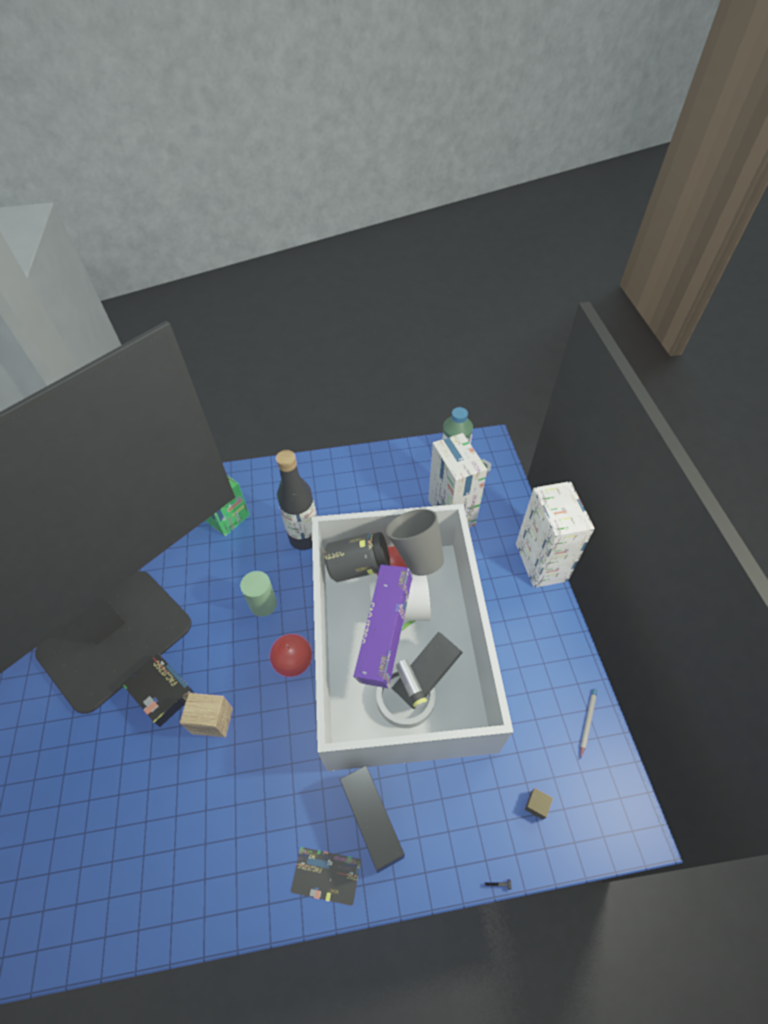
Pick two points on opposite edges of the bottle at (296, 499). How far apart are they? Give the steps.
Actual span ≈ 5.7 cm
Endpoints: (279, 503), (312, 496)
Apparent span = √((312 − 279)² + (503 − 496)²) = 34 px
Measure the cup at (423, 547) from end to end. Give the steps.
Actual span ≈ 11.0 cm
Endpoints: (405, 512), (435, 571)
Apparent span = √((435 − 405)² + (571 − 512)²) = 66 px
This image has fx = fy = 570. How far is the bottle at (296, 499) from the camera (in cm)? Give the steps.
Distance from the camera = focal length × actual span / apparent span = 570 × 5.7 / 34 = 95.6 cm
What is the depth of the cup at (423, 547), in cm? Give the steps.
Distance from the camera = focal length × actual span / apparent span = 570 × 11.0 / 66 = 95.0 cm
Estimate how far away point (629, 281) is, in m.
2.650
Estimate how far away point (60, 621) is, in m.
0.847
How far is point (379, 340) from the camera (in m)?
2.526
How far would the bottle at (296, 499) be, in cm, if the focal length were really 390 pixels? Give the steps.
Distance from the camera = focal length × actual span / apparent span = 390 × 5.7 / 34 = 65.4 cm
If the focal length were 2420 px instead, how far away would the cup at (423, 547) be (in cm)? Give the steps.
Distance from the camera = focal length × actual span / apparent span = 2420 × 11.0 / 66 = 403.3 cm
